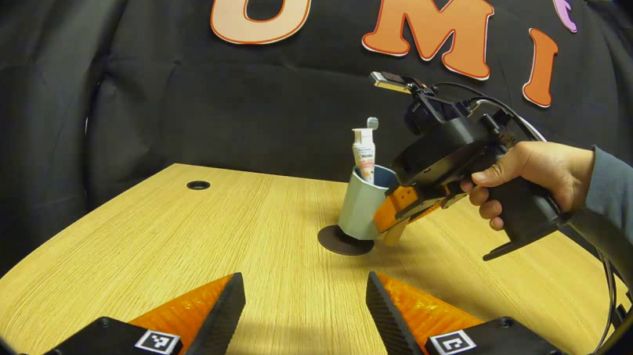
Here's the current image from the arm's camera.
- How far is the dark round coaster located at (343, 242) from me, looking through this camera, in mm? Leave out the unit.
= 447
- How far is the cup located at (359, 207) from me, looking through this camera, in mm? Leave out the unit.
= 363
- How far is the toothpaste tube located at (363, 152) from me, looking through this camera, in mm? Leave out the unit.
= 334
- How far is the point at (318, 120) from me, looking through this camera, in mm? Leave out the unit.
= 652
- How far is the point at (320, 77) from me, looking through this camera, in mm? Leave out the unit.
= 598
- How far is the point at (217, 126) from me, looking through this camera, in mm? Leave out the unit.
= 651
